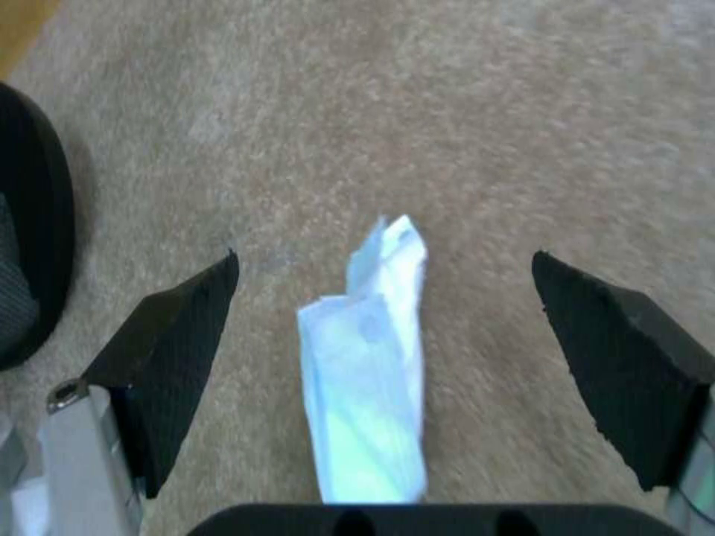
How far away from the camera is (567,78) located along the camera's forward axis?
19.2 centimetres

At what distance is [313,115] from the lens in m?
0.25

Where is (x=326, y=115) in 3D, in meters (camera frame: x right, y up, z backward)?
(-0.022, 0.077, -0.248)

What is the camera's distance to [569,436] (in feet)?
0.51

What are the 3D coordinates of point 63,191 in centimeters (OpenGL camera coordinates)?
(-23.9, 4.5, -29.2)

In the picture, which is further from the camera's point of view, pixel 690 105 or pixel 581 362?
pixel 690 105

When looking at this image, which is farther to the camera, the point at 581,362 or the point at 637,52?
the point at 637,52

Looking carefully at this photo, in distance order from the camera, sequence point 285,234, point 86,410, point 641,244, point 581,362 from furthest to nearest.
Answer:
point 285,234 → point 641,244 → point 581,362 → point 86,410

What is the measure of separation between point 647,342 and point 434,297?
0.378 feet

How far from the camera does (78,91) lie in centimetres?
38.1

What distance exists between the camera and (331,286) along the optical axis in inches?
8.48

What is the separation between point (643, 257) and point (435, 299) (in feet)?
0.31

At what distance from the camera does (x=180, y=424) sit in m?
0.09

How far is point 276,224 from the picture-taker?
241mm

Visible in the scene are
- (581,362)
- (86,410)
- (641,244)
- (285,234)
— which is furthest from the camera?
(285,234)

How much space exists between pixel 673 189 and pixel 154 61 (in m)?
0.40

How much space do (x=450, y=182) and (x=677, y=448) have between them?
145mm

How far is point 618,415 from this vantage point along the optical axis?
3.42 inches

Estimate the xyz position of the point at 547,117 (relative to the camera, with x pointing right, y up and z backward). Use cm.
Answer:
(10.0, 5.9, -19.2)

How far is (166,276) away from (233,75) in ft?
0.43

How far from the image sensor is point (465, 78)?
0.708 ft

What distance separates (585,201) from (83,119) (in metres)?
0.44

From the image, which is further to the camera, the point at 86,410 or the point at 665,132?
the point at 665,132
